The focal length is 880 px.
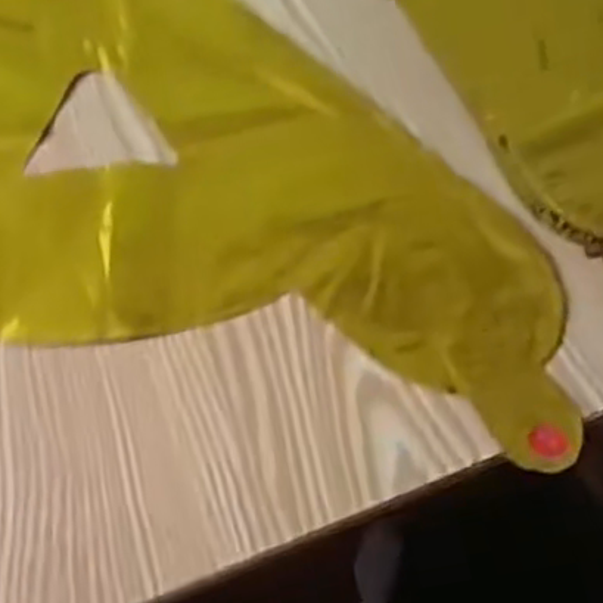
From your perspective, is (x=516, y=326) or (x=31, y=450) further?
(x=516, y=326)

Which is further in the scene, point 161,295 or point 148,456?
point 161,295

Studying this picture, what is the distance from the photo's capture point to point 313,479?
1.197ft

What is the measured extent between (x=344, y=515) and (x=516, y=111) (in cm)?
25.0

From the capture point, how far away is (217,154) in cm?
44.1

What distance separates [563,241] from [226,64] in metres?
0.199

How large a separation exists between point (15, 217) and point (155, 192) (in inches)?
2.63

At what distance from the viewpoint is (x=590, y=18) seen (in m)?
0.519

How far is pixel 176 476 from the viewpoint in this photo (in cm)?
36.0

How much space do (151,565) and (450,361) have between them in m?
0.149

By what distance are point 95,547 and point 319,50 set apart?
0.942 feet

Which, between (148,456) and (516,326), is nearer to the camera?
(148,456)

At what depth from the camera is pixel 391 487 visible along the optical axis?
367 millimetres

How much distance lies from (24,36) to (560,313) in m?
0.317

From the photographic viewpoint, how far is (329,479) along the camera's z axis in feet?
1.199

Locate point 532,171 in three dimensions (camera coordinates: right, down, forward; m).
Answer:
(0.121, -0.068, 0.459)

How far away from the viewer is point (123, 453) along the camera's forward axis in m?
0.363

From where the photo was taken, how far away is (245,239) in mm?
419

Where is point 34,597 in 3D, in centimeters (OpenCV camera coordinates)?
(-9.5, 10.3, 33.3)

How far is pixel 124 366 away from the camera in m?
0.381

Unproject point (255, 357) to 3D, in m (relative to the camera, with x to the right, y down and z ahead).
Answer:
(-0.020, 0.023, 0.389)
